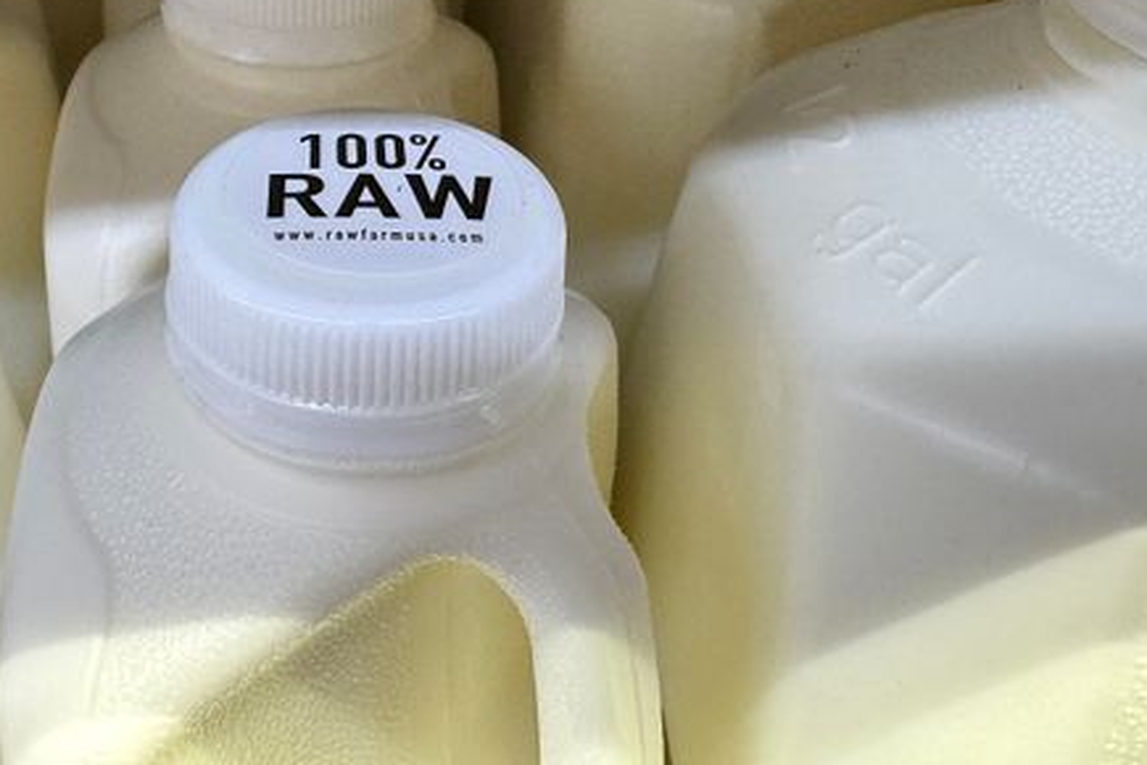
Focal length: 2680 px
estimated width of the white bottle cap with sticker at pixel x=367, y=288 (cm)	4.2
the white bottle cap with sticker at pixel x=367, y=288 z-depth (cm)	31.8
